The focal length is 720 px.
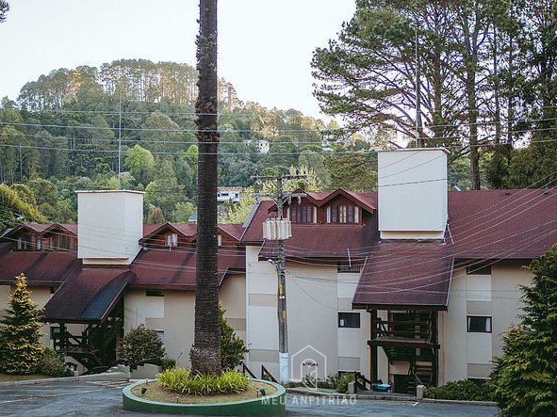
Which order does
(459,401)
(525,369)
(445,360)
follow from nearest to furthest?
(525,369)
(459,401)
(445,360)

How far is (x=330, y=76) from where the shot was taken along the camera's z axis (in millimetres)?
43002

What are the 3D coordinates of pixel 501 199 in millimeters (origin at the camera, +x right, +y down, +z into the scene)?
(10571, -446, 33591)

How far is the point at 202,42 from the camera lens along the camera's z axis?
19.4m

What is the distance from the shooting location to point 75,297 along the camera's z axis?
3636 centimetres

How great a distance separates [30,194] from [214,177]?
191 feet

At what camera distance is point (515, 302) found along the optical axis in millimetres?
29971

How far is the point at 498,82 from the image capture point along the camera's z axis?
39.1 meters

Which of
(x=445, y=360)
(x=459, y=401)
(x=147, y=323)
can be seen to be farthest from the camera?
(x=147, y=323)

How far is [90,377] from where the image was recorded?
31348 mm

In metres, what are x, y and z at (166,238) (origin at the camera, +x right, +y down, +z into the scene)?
(-6.00, 1.62, 38.78)

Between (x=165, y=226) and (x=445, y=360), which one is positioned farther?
(x=165, y=226)

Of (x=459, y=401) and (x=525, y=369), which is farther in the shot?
(x=459, y=401)

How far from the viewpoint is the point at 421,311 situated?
2888 cm

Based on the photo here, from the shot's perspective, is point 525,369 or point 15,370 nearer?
point 525,369

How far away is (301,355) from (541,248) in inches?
465

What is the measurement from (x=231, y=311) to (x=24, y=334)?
9740 mm

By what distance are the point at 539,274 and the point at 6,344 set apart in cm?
2340

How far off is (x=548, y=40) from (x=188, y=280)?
911 inches

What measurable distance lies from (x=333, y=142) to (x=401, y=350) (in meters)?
16.8

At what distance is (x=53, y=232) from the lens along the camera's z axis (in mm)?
40744

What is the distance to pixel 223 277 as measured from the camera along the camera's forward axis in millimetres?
35360

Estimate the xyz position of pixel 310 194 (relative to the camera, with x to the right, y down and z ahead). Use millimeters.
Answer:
(1580, -696, 35309)
